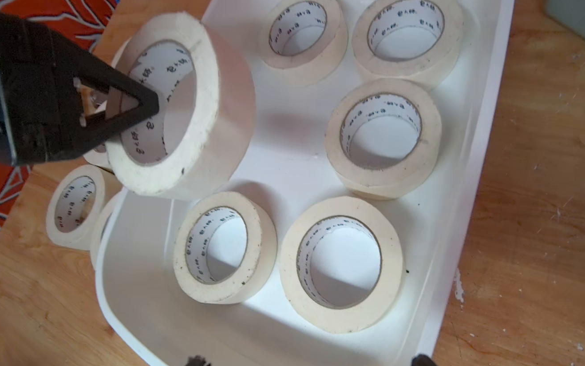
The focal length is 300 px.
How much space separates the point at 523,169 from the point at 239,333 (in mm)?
322

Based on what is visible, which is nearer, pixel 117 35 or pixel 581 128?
pixel 581 128

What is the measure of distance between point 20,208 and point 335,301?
0.598 m

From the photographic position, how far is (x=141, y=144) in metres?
0.241

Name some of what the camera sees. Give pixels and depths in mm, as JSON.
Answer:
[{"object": "roll", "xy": [223, 94], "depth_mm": 198}]

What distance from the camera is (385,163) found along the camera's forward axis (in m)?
0.323

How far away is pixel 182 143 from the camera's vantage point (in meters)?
0.201

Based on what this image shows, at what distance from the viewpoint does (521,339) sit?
0.228m

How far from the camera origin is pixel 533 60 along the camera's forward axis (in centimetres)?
30.5

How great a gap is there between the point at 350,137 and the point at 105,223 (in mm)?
343

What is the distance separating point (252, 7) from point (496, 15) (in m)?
0.306

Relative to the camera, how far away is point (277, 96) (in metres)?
0.416

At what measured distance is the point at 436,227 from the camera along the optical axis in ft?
0.903

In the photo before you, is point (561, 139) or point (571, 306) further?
point (561, 139)

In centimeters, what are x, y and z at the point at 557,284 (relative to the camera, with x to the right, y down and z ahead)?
(22.2, 7.9, 23.3)

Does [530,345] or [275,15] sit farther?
[275,15]

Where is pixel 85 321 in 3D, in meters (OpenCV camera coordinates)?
(-0.280, 0.177, 0.411)

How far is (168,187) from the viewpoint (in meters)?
0.203
